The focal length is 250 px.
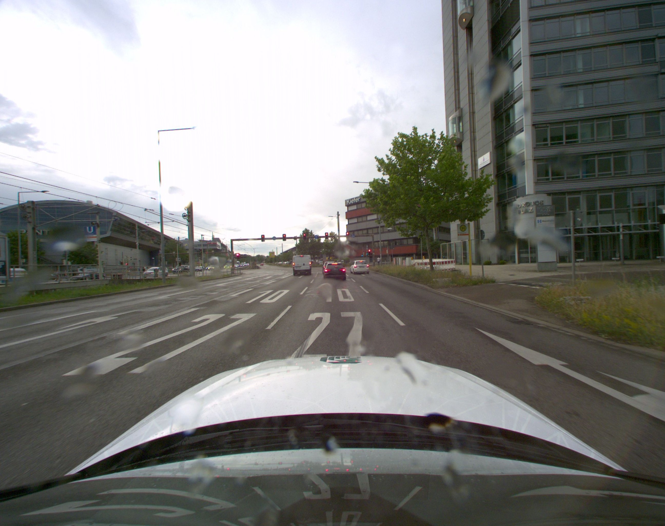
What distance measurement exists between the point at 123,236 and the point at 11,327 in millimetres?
82857

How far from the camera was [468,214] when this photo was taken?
16.6m

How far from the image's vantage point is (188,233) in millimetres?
23310

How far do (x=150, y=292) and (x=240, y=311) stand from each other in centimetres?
958

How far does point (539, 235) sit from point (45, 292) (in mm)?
28373

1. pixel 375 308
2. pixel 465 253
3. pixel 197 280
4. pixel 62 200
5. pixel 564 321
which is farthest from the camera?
pixel 62 200

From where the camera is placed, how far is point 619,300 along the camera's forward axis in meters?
5.28

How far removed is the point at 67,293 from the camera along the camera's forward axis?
37.8 ft

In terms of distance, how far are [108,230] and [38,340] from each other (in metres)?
77.0

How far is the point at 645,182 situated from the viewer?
23548 millimetres

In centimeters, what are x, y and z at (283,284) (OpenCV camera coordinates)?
(-351, 151, 1620)

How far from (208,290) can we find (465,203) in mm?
15099

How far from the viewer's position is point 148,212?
76.9 ft

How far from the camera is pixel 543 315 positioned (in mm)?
6354

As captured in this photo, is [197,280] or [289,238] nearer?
[197,280]

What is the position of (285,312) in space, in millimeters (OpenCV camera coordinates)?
(-1546, 1504, 7498)

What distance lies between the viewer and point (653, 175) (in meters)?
23.5

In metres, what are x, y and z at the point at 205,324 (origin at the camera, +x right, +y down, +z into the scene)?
(-3.27, 1.55, 6.21)

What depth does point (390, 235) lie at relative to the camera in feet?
221

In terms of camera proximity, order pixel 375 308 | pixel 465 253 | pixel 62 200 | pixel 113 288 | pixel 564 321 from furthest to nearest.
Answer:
pixel 62 200
pixel 465 253
pixel 113 288
pixel 375 308
pixel 564 321

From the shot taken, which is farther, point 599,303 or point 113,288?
point 113,288

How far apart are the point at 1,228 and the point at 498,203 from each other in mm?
96687

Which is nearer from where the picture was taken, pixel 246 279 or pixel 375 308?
pixel 375 308
